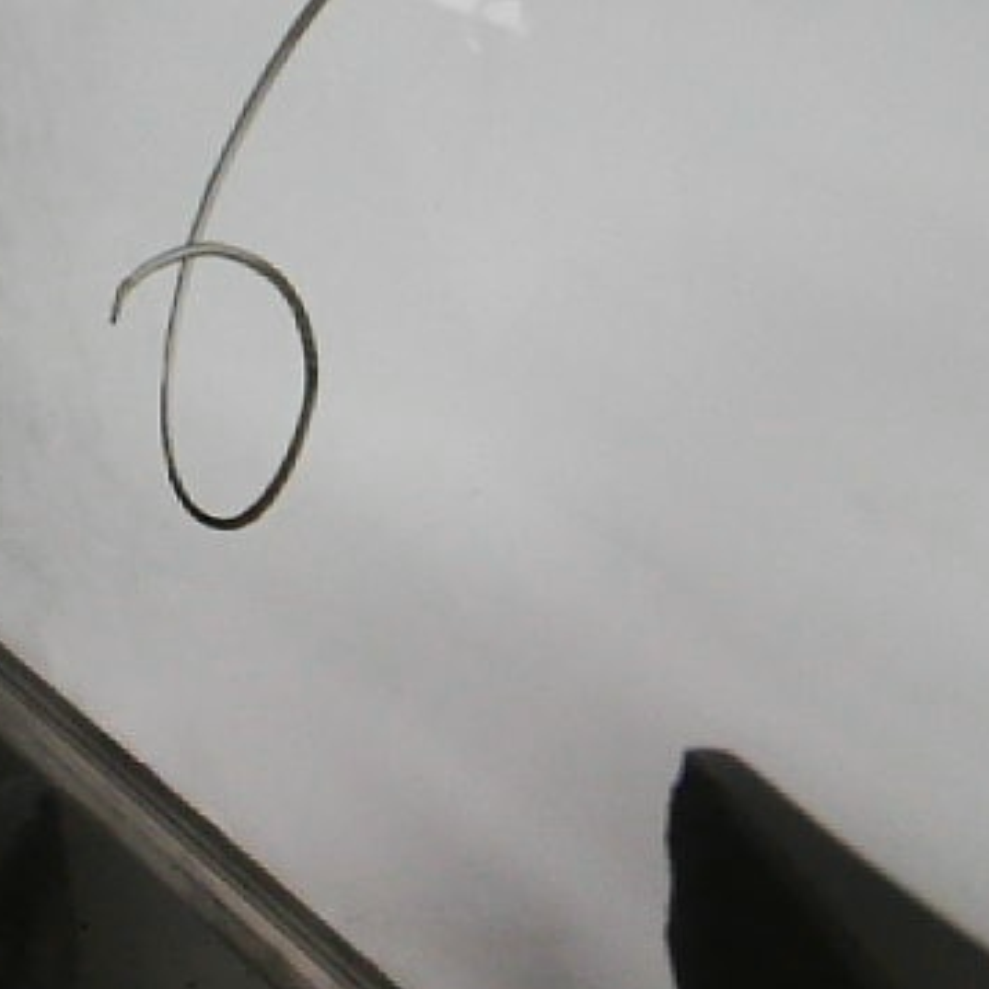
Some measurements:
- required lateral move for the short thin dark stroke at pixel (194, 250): Left
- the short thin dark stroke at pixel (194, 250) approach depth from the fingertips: 16.0 cm
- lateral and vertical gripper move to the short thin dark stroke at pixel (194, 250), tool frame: Left 3.1 cm / up 2.5 cm
